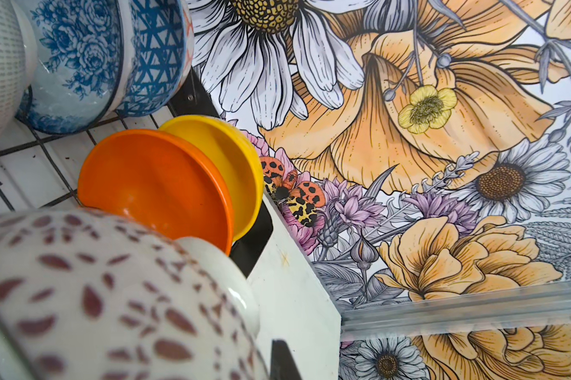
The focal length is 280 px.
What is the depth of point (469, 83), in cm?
34.2
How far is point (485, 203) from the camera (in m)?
0.408
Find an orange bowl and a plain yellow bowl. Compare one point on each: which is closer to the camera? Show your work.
Orange bowl: at (147, 177), depth ≈ 21.0 cm
Plain yellow bowl: at (210, 133), depth ≈ 23.3 cm
Comparison: 21.0 < 23.3
Answer: orange bowl
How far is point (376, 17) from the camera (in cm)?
33.4
